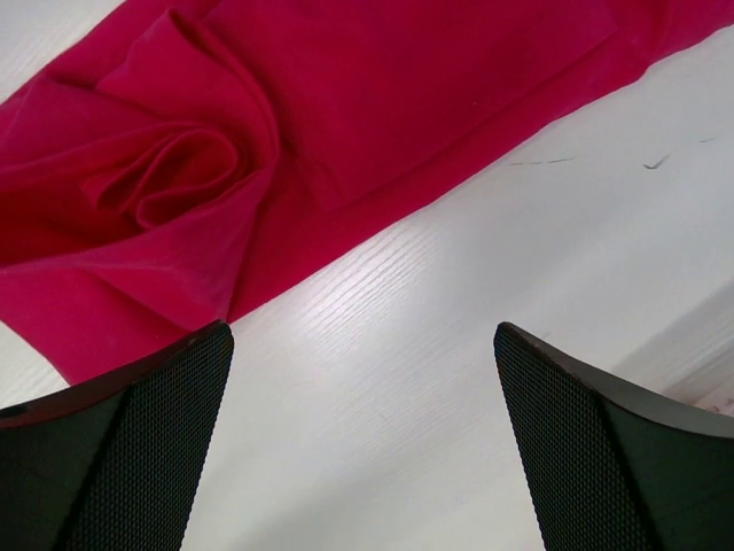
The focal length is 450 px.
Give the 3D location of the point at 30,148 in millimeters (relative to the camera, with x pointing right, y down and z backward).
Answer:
(-162, -60, -213)

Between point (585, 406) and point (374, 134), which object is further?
point (374, 134)

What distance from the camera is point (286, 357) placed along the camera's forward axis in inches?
11.44

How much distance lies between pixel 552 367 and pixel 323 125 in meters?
0.166

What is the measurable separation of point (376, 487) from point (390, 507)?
2.3cm

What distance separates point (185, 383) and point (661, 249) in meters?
0.281

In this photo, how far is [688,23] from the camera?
0.726ft

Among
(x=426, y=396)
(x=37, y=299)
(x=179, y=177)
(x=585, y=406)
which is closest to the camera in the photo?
(x=585, y=406)

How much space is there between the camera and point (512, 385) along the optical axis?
0.132 m

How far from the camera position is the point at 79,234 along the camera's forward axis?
212mm

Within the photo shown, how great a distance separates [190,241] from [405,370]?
0.541 feet

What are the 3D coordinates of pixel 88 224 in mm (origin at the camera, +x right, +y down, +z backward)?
(-133, -24, -212)

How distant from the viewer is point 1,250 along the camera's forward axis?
0.610 feet

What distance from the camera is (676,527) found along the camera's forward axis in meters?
0.064

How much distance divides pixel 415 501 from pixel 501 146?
25.8 centimetres

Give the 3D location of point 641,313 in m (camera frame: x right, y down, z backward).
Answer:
(0.176, 0.025, -0.287)

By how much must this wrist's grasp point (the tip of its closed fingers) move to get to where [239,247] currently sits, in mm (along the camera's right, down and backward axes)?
(-64, -32, -81)

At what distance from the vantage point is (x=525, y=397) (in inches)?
4.76

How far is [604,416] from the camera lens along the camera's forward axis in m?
0.080

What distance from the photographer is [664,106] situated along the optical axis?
9.69 inches

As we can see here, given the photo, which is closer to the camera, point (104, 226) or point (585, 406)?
point (585, 406)

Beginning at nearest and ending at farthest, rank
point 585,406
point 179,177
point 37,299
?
point 585,406 < point 179,177 < point 37,299

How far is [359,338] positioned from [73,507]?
8.68 inches

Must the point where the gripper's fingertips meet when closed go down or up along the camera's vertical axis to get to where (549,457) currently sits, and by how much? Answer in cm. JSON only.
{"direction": "down", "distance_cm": 2.5}

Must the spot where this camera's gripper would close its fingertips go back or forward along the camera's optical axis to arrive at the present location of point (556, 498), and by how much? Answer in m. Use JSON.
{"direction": "back", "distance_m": 0.048}

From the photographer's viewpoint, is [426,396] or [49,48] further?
[426,396]

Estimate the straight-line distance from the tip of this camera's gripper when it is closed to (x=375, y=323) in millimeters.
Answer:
135
